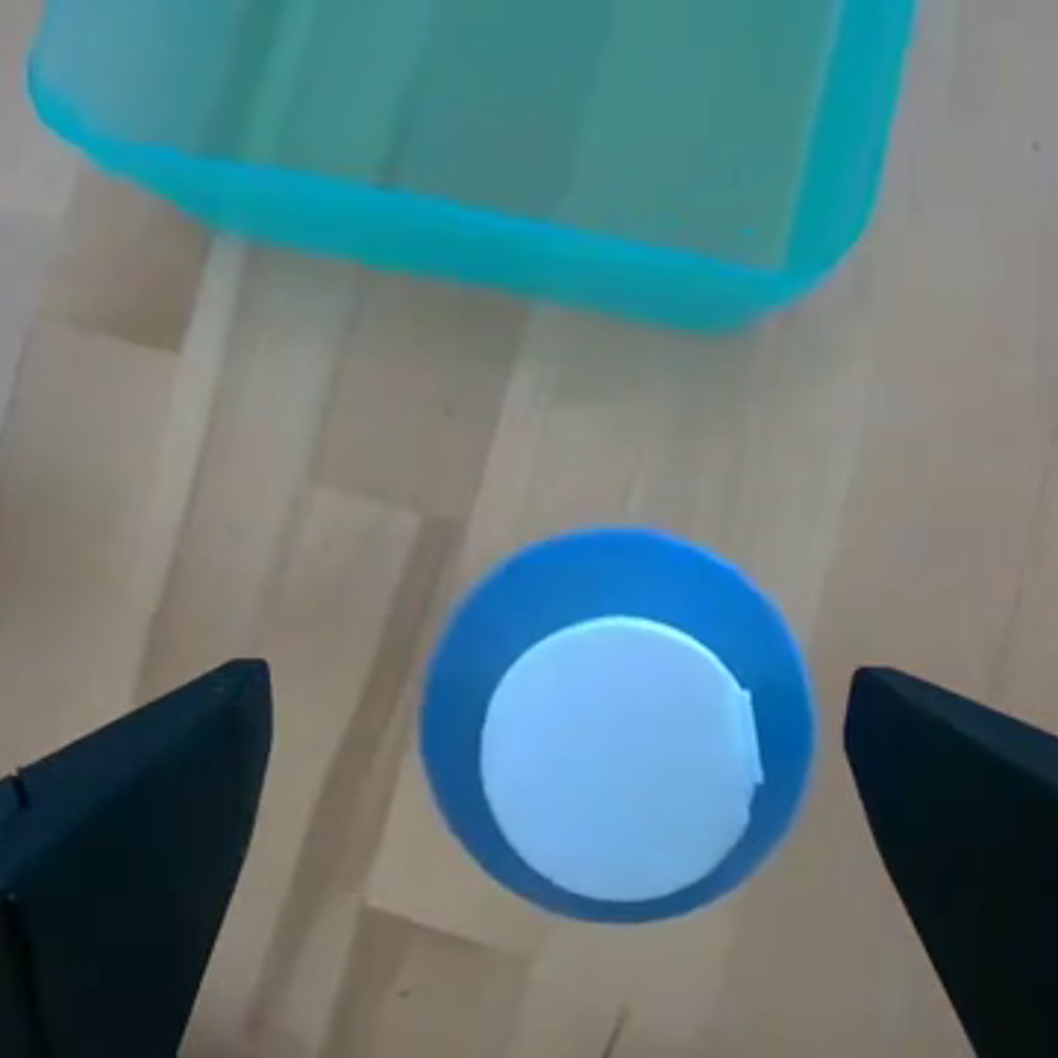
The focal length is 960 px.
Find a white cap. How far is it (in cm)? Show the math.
Position in the image: (618, 765)
Endpoints: (623, 618), (623, 900)
Size in the image = 900 - 618 = 282 px
Physical size ~ 2.7 cm
Depth = focal length * physical size / size in the image = 960 * 2.7 / 282 = 9.2 cm
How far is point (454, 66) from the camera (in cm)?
26.9
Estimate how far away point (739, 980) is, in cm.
24.2
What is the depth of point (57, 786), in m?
0.073
